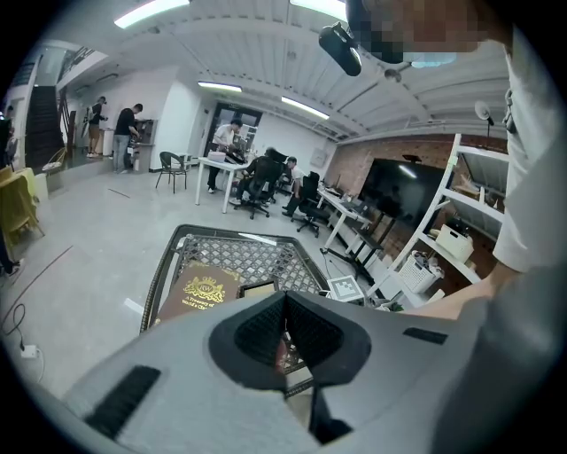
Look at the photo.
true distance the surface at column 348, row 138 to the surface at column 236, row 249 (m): 4.69
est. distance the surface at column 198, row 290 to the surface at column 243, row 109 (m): 5.78
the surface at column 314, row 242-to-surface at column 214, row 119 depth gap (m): 1.59
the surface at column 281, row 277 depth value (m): 0.49
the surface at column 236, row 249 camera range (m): 0.53
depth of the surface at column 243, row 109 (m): 3.85
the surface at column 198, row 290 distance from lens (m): 0.27
